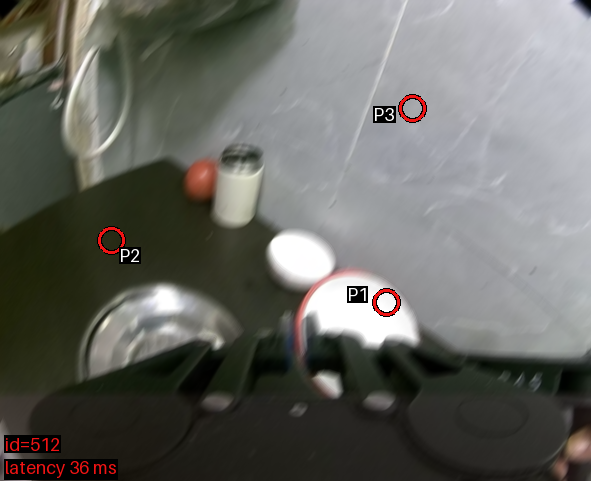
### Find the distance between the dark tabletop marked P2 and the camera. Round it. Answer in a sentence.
Seen from the camera, the dark tabletop marked P2 lies at a depth of 0.33 metres.

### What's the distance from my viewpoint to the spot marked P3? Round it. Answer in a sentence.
Measured from the camera, the spot marked P3 is 0.25 metres away.

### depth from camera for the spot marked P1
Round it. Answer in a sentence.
From where the picture was taken, the spot marked P1 is about 0.18 metres away.

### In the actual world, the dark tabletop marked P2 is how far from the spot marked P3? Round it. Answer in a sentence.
The Euclidean distance from the dark tabletop marked P2 to the spot marked P3 measures 0.42 metres.

